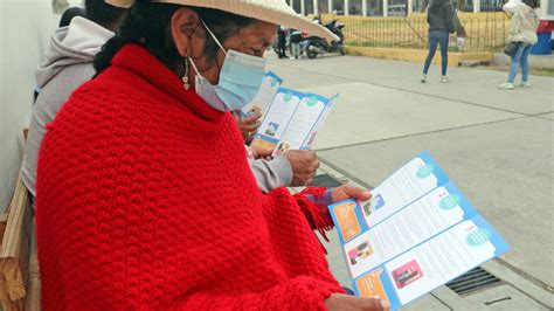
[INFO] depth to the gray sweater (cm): 299
